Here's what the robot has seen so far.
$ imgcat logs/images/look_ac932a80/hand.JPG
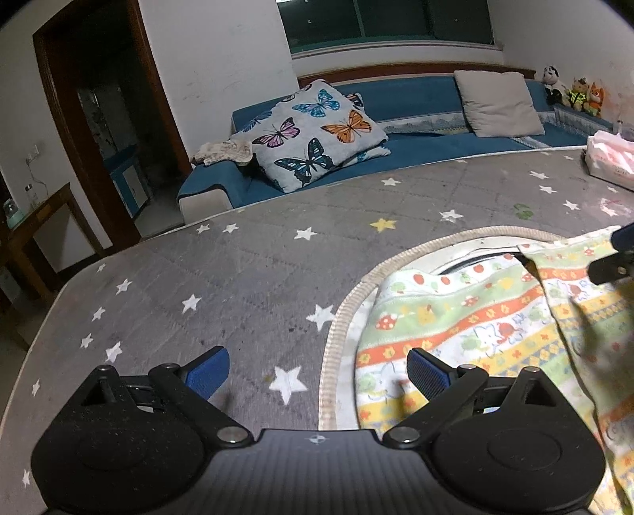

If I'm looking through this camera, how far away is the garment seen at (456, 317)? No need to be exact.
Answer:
0.2 m
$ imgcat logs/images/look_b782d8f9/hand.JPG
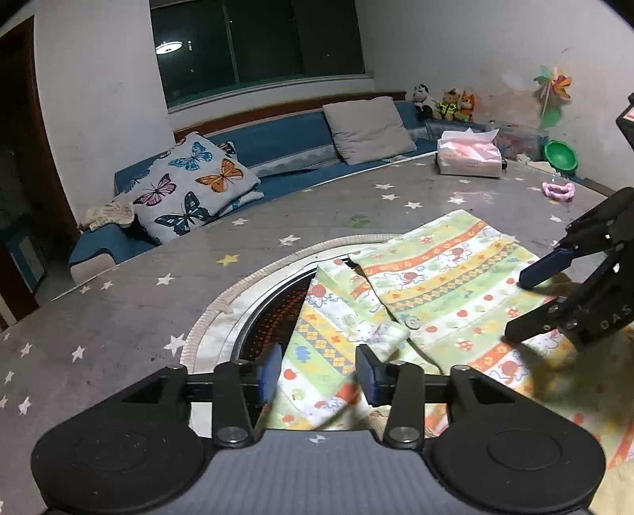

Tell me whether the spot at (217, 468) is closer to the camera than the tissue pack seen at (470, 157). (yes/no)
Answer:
Yes
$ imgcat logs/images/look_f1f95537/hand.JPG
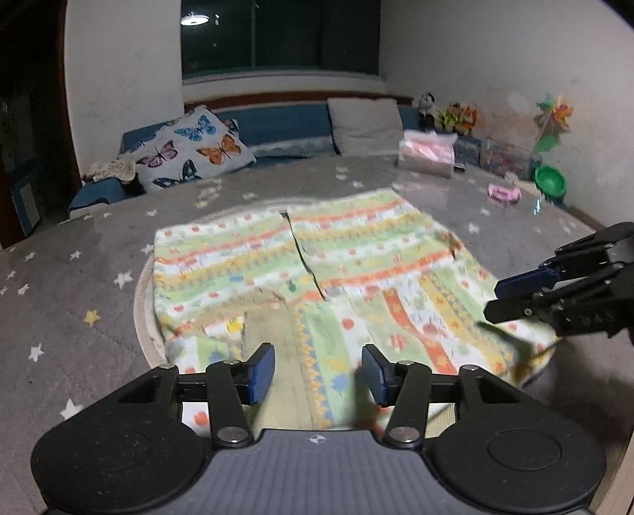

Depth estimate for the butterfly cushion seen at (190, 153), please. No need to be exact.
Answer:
1.3 m
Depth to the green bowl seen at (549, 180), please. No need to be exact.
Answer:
1.4 m
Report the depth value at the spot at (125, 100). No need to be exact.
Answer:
1.3 m
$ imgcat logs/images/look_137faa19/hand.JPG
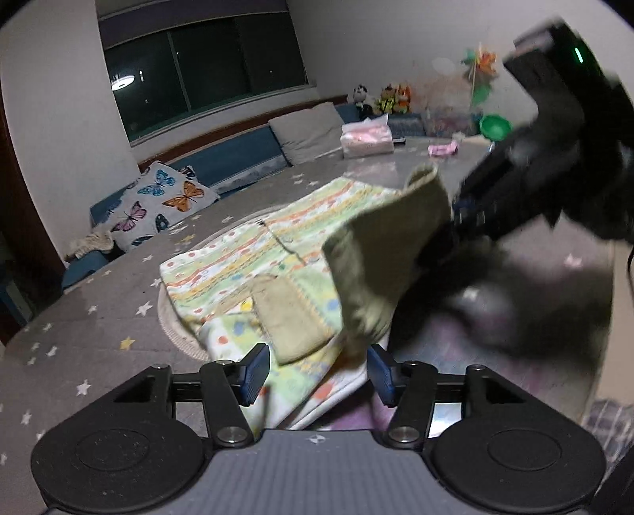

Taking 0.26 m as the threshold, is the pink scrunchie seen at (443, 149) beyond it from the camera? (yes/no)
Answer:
Yes
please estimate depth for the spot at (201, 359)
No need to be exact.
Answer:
0.2 m
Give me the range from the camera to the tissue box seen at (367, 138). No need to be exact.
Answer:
0.6 m
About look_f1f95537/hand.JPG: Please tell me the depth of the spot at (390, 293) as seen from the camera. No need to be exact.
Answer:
0.2 m
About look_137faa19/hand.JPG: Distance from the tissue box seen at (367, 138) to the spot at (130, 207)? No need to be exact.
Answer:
1.3 m
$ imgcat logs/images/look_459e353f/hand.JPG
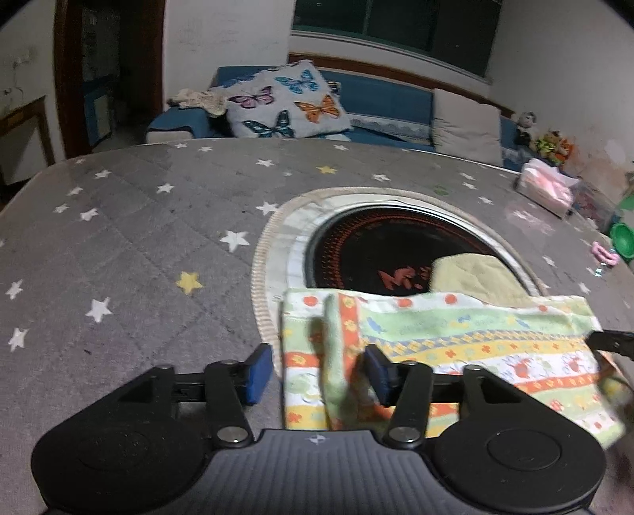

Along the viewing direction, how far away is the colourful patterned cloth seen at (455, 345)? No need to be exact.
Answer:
0.2 m
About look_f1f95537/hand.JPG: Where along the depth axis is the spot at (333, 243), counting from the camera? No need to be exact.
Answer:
0.3 m
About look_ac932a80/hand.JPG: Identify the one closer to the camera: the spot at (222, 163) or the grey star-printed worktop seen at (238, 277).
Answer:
The grey star-printed worktop seen at (238, 277)
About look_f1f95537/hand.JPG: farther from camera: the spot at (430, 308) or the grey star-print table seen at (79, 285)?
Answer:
The grey star-print table seen at (79, 285)
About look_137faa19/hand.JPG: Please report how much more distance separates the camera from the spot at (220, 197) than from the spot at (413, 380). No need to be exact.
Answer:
1.7 m
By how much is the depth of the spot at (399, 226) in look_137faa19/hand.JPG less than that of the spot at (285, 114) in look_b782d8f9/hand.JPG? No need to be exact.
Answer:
1.8 m
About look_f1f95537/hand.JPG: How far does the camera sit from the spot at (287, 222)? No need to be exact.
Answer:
0.4 m
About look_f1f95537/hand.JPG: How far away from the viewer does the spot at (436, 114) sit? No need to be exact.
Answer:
2.1 m
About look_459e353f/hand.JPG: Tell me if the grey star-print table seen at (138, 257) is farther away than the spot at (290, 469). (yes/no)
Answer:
Yes
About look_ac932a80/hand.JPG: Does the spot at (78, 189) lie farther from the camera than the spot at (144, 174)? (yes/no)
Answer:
No
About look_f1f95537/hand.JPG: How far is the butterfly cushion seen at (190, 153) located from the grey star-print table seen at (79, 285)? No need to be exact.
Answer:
1.3 m
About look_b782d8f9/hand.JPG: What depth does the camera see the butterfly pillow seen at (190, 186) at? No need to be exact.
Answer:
1.2 m
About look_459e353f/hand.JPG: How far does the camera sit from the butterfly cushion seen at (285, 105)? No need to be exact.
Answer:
1.2 m
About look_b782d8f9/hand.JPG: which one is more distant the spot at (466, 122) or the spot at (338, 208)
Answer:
The spot at (466, 122)
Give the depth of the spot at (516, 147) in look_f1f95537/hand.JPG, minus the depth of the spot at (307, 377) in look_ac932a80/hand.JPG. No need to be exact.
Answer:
1.4 m
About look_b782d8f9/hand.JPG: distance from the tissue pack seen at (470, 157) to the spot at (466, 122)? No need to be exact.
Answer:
1.9 m
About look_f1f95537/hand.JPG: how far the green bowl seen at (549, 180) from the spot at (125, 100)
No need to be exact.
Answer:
2.8 m
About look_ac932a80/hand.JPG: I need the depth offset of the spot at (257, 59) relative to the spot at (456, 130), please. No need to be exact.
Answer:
-0.2 m
